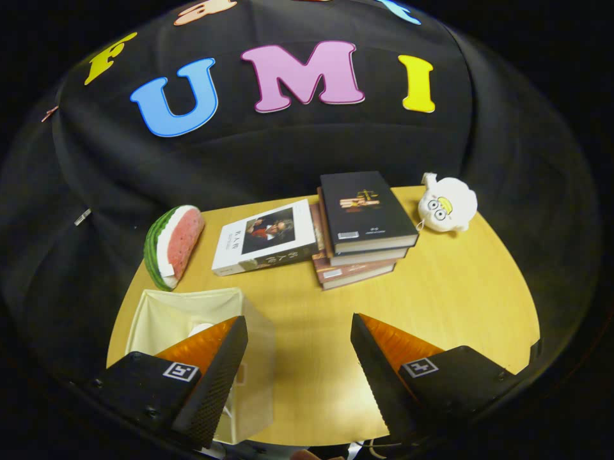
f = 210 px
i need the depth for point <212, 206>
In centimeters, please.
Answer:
Around 82.1 centimeters
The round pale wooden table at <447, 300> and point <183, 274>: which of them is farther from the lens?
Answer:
Point <183, 274>
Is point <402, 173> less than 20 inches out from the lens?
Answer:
No
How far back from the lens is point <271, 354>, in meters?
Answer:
Around 0.308 meters
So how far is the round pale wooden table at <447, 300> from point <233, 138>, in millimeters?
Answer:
Around 819 millimeters
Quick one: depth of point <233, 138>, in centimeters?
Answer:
Around 63.8 centimeters
